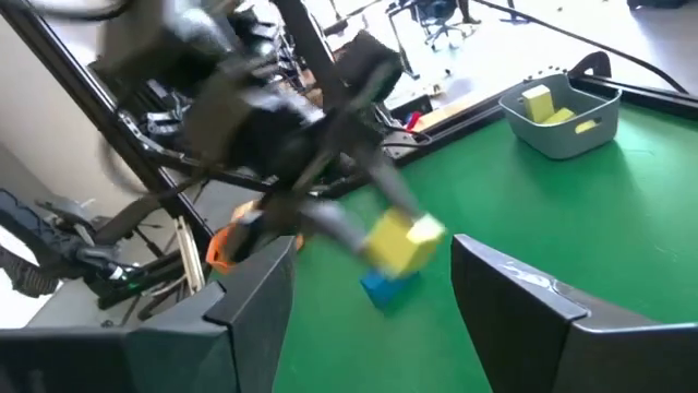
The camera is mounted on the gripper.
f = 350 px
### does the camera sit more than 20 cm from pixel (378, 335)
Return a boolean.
true

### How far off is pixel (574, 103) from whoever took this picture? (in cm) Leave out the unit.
50.0

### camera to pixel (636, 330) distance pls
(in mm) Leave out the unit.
48

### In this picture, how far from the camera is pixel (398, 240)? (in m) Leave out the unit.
0.210

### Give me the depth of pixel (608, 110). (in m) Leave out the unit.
0.414

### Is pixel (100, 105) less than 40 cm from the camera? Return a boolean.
false

